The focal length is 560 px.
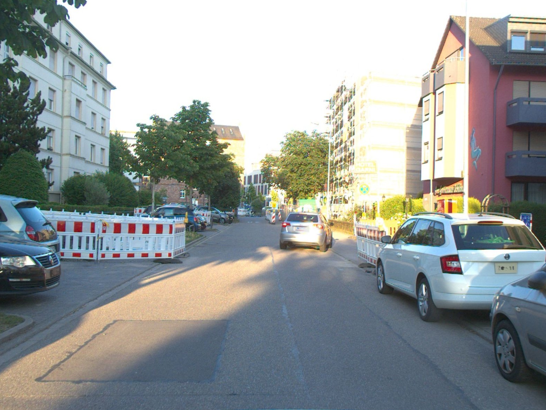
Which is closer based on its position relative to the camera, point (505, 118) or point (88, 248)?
point (88, 248)

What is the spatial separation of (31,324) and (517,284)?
549 centimetres

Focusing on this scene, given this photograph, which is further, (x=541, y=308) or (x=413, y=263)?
(x=413, y=263)

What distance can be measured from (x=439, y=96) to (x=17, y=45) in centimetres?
3330

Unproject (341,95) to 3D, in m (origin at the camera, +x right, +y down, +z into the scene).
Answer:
(8.65, -13.30, 71.24)

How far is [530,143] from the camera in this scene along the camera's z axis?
32215 millimetres

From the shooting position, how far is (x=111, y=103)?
2437 inches

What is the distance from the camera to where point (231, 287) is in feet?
33.6

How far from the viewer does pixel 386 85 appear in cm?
5251

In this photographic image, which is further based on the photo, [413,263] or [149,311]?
[413,263]

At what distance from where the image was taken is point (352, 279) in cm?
1212

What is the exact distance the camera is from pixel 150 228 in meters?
14.8

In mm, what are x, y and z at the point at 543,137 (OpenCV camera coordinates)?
(15547, -3712, 32294)

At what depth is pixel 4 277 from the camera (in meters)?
7.57

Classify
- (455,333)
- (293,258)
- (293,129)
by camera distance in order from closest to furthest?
(455,333), (293,258), (293,129)

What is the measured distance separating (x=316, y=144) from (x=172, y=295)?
5615cm

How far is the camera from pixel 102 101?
58359 mm

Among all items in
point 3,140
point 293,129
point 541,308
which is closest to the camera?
point 541,308

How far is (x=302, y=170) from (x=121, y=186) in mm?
25990

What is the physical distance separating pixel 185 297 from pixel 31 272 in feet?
8.11

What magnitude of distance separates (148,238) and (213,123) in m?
21.7

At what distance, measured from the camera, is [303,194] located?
2572 inches

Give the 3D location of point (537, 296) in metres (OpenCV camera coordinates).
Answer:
(2.29, 0.76, 4.87)
